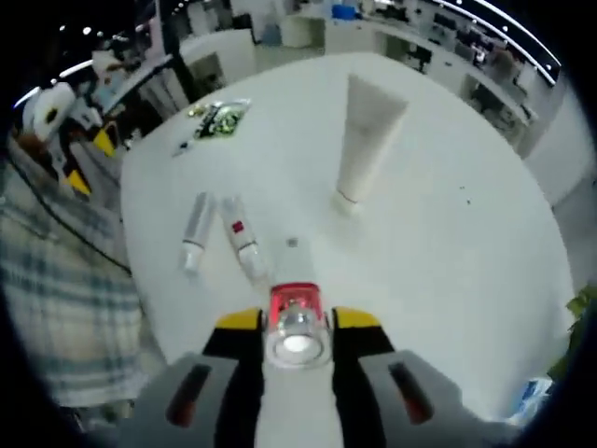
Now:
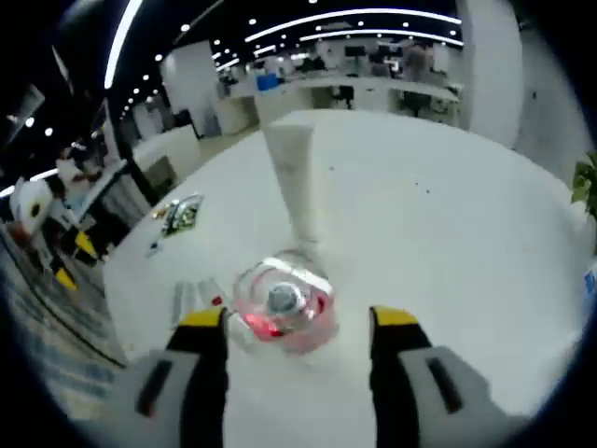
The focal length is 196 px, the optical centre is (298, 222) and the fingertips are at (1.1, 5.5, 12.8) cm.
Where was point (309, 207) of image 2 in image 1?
[364, 172]
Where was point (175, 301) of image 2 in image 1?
[194, 214]
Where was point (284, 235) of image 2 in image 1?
[323, 179]
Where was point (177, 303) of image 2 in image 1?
[195, 217]
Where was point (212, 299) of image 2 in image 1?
[233, 222]
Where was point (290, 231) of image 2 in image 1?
[334, 181]
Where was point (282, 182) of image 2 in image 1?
[348, 138]
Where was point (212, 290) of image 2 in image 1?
[235, 212]
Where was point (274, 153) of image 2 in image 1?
[352, 107]
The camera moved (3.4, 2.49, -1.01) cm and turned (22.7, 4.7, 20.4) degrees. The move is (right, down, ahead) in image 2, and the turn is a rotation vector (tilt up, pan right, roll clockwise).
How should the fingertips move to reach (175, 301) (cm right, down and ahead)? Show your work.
Match in image 1: (194, 214)
Lens distortion: too large to triangulate
Depth by eye ~ 23.1 cm
Right of the camera ~ -18.3 cm
Down from the camera ~ 11.8 cm
Offset = (right, down, depth) - fingertips = (-18.3, 11.8, 23.1) - (1.1, 5.5, 12.8) = (-19.4, 6.3, 10.3) cm
Is that point where the fingertips would close? no
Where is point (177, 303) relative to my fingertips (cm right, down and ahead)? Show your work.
Match in image 1: (195, 217)
Lens distortion: too large to triangulate
Depth by eye ~ 22.9 cm
Right of the camera ~ -17.8 cm
Down from the camera ~ 12.0 cm
Offset = (right, down, depth) - fingertips = (-17.8, 12.0, 22.9) - (1.1, 5.5, 12.8) = (-18.9, 6.5, 10.1) cm
Is that point where the fingertips would close? no
